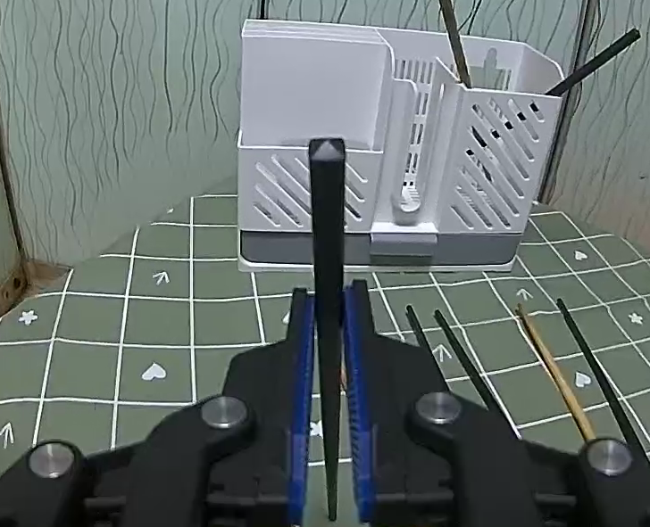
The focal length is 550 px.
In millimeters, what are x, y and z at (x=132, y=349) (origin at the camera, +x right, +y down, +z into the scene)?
(-128, 61, 352)

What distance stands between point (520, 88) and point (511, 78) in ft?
0.042

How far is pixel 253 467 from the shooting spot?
0.077m

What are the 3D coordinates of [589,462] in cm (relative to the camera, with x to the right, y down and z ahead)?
(3.8, 3.0, 6.9)

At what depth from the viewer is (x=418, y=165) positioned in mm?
404

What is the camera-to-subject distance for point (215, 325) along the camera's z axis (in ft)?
1.269

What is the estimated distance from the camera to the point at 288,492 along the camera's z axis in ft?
0.242

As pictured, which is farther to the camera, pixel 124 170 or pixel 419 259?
pixel 124 170

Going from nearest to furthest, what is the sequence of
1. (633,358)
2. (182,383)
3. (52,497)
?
(52,497) < (182,383) < (633,358)

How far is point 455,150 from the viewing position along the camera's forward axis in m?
0.393

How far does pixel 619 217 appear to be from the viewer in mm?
828

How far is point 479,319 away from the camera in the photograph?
41.5 centimetres

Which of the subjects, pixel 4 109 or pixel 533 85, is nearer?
pixel 533 85

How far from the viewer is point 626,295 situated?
1.484ft

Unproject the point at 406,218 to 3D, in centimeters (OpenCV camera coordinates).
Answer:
(6.5, -3.5, 43.2)

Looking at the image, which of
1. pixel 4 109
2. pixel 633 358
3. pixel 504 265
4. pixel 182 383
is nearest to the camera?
pixel 182 383

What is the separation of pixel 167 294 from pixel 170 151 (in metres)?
0.465

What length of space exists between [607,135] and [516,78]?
0.407 meters

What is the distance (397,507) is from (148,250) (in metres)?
0.406

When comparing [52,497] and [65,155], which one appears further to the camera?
[65,155]

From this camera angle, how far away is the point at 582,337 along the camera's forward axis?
15.75 inches

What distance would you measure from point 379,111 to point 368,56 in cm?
4.0

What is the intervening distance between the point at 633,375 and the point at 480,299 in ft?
0.466
